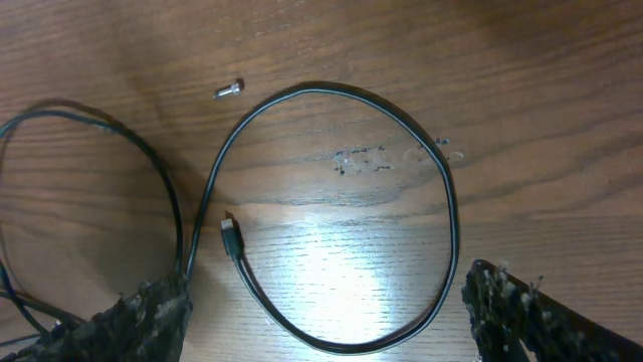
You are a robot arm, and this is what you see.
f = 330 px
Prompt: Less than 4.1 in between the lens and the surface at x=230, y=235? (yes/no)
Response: no

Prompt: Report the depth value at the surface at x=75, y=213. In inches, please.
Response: around 11.3 in

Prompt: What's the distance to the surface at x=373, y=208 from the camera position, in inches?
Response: around 8.7 in

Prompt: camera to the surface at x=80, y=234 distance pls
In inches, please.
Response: around 11.5 in

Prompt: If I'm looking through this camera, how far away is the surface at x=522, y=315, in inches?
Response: around 2.7 in

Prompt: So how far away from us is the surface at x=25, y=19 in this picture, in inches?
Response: around 9.9 in

